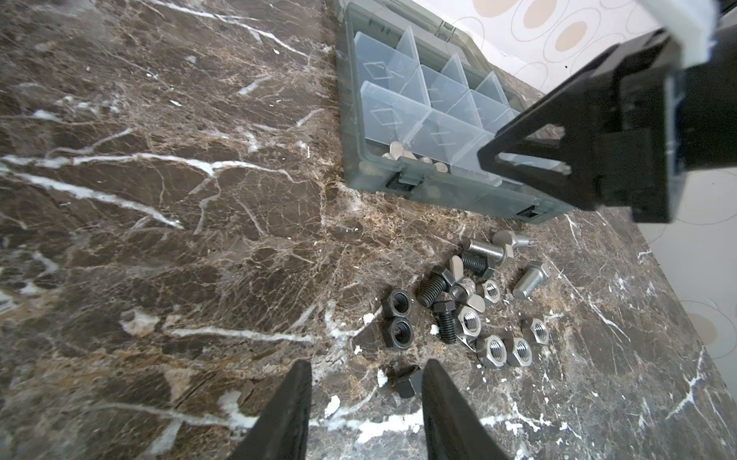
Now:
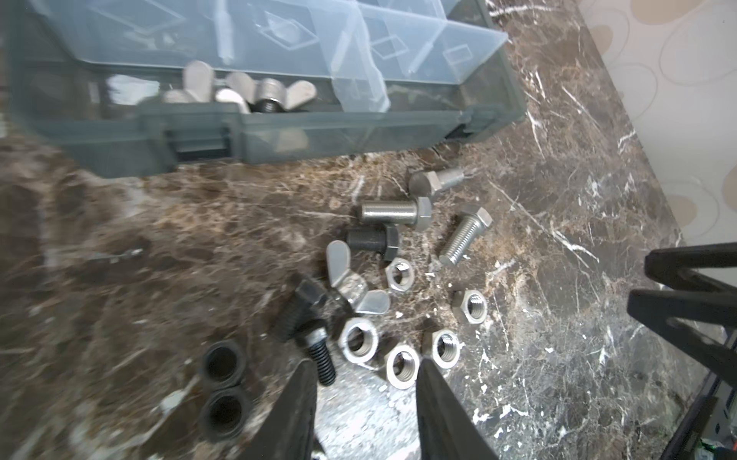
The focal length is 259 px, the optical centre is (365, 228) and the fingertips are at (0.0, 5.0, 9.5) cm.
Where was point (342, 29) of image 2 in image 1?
[468, 141]
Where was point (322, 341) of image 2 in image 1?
[451, 312]
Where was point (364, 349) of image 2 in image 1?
[473, 329]
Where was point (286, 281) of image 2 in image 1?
[424, 272]
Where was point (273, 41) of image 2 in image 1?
[434, 140]
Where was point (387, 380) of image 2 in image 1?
[485, 357]
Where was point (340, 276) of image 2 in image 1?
[459, 277]
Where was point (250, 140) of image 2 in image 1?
[422, 185]
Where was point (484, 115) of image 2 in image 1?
[547, 204]
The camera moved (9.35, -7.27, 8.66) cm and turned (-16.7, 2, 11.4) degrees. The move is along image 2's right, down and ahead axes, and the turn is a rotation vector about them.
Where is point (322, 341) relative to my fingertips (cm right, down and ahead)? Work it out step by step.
In image 1: (451, 312)
Lens distortion: small
Without the rotation = (451, 312) rotated by (16.7, -2, -11.4) degrees = (445, 217)
Parallax in y = 217 - 341 = -124 px
Pixels from centre = 217 - 228 = -11 px
Depth = (focal length * move down - pixels from centre * move ahead) / parallax = (259 * (-7.27) - (-11) * 8.66) / (-124) = (-1882.93 - (-95.26)) / (-124) = -1787.67 / (-124) = 14.4 cm
Right of the camera ≈ -2.4 cm
Down from the camera ≈ 5.9 cm
Offset = (right, down, depth) - fingertips = (-2.4, 5.9, 14.4) - (0.0, 5.0, 9.5) = (-2.4, 0.9, 4.9) cm
Between the fingers? no
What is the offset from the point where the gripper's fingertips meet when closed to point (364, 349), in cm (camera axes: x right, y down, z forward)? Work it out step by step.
In image 1: (473, 329)
Lens distortion: small
Without the rotation = (473, 329) rotated by (16.7, -2, -11.4) degrees = (466, 228)
Parallax in y = 228 - 349 = -121 px
Pixels from centre = 228 - 228 = 0 px
Depth = (focal length * move down - pixels from centre * move ahead) / parallax = (259 * (-7.27) - 0 * 8.66) / (-121) = (-1882.93 - 0) / (-121) = -1882.93 / (-121) = 15.6 cm
Right of the camera ≈ -0.1 cm
Down from the camera ≈ 6.8 cm
Offset = (right, down, depth) - fingertips = (-0.1, 6.8, 15.6) - (0.0, 5.0, 9.5) = (-0.1, 1.8, 6.1) cm
Between the fingers? no
